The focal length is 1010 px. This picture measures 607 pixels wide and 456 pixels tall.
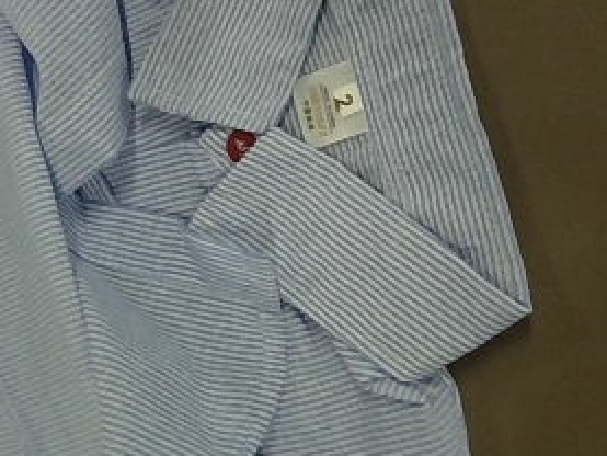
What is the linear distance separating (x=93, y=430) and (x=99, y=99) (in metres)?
0.115

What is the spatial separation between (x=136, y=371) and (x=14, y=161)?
8.9cm

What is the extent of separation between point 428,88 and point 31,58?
140 millimetres

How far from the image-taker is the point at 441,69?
1.083 ft

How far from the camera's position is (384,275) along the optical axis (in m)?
0.331

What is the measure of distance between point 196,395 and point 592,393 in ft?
0.423

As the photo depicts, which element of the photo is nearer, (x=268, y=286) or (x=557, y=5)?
(x=557, y=5)

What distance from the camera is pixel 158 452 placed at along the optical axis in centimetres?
33.6

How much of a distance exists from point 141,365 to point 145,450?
0.028m

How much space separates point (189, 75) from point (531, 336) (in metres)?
0.143

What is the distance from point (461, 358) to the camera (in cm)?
33.8

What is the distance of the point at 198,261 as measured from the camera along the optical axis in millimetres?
352

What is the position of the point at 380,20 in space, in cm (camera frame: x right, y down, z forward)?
(2.5, -6.8, 33.5)

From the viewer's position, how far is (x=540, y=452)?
0.331 metres

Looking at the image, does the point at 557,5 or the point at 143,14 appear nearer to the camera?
the point at 557,5

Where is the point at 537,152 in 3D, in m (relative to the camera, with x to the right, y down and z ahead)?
(0.074, -0.024, 0.325)

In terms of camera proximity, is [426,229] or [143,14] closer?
[426,229]

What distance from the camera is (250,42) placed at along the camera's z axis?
0.346 metres

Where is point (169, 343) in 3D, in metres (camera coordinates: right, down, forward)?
(-0.046, 0.040, 0.350)

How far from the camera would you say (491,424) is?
336 millimetres

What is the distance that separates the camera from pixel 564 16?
32.0cm
